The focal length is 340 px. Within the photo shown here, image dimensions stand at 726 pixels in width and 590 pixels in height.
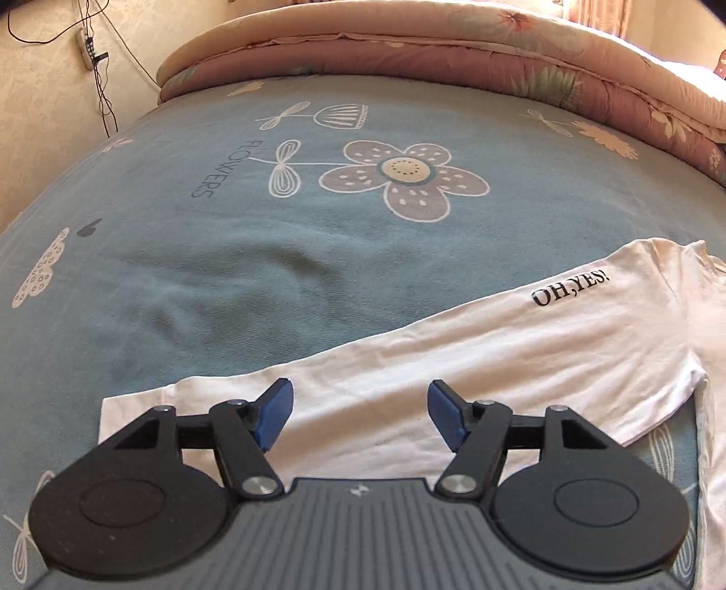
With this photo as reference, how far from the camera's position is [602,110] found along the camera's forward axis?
1.666ft

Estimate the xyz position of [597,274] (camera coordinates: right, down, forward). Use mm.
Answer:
(198, -27, 231)

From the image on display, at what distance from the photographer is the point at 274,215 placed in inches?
11.34

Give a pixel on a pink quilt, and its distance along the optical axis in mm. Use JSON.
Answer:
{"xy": [453, 54], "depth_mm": 551}

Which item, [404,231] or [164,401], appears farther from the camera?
[404,231]

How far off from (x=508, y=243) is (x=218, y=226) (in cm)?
25.4

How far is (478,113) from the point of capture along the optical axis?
0.467 m

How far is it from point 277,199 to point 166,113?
58.1 centimetres

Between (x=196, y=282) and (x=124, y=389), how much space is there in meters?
0.099

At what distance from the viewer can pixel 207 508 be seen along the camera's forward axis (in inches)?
1.94

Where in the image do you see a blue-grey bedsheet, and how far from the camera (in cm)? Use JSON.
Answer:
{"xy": [204, 282], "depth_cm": 23.9}

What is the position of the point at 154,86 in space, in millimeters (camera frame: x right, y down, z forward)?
(-954, -1020, 1105)

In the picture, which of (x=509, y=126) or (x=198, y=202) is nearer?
(x=198, y=202)

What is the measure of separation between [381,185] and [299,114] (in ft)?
0.831

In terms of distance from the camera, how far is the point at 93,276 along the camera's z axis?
25.3 centimetres

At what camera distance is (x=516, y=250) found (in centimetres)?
25.7

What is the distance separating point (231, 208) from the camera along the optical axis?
0.299 m

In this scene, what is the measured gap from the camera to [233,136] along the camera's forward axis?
1.383 feet

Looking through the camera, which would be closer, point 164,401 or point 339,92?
point 164,401
